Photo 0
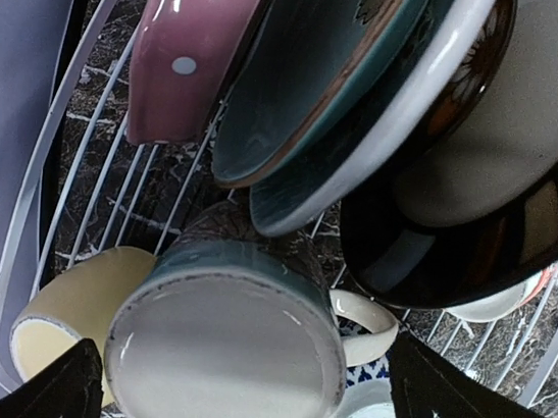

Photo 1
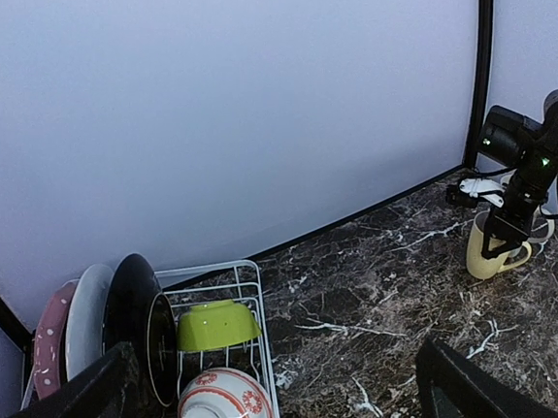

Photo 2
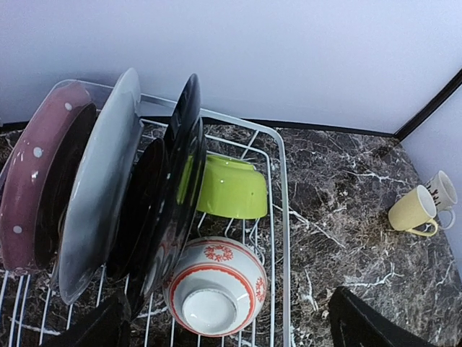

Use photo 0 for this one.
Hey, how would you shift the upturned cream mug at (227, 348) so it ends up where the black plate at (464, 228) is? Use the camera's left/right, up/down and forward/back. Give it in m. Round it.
Right: 0.07m / up: 0.03m / forward: 0.00m
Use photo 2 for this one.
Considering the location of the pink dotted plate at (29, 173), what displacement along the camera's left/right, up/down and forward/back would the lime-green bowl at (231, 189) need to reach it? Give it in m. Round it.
Left: 0.13m / up: 0.02m / back: 0.12m
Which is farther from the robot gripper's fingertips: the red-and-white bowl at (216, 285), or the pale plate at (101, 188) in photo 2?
The red-and-white bowl
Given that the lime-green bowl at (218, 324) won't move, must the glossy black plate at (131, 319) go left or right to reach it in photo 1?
Right
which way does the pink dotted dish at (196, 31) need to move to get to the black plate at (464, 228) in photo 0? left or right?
Right
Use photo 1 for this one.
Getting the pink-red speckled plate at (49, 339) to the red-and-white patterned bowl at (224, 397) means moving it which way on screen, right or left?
Right
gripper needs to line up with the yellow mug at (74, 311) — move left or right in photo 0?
Left
